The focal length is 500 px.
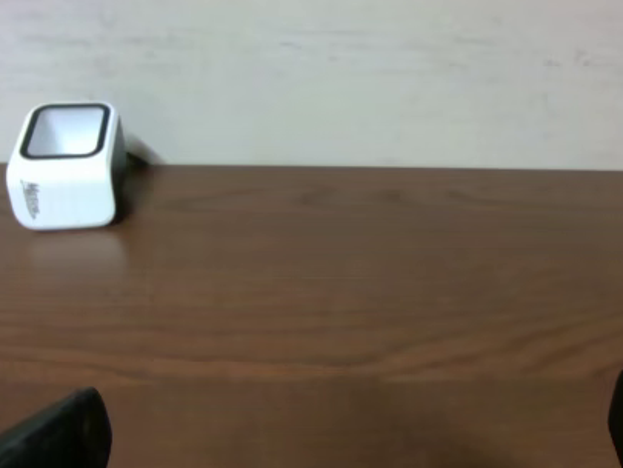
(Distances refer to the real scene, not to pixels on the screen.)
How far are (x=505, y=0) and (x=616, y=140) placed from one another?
22.8 centimetres

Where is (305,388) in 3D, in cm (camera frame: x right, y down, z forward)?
(-0.3, 9.7, 31.3)

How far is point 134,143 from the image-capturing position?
608 millimetres

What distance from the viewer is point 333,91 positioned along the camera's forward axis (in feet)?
1.87

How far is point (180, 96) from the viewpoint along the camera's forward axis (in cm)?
57.8

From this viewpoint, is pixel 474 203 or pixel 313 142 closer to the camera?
pixel 474 203

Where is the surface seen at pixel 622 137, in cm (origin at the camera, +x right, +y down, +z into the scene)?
(38.4, -11.9, 58.9)

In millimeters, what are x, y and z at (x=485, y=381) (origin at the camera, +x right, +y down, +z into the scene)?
(114, 96, 316)

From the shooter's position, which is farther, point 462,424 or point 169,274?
point 169,274

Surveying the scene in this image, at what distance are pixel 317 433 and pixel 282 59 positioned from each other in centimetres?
41.0

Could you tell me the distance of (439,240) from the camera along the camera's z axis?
18.35 inches

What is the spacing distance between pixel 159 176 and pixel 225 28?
181 mm

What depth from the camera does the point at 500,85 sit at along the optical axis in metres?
0.56

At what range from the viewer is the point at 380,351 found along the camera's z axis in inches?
13.43

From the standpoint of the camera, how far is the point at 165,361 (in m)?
0.34

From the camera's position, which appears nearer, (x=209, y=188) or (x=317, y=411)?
(x=317, y=411)

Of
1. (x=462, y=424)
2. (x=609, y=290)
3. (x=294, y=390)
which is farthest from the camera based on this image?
(x=609, y=290)

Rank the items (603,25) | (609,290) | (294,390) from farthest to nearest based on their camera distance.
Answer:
1. (603,25)
2. (609,290)
3. (294,390)

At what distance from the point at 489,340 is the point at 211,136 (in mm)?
401

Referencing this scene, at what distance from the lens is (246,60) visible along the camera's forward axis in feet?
1.82

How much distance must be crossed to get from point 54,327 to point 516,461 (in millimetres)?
318

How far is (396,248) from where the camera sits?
45.5 cm

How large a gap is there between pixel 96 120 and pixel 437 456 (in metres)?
0.44
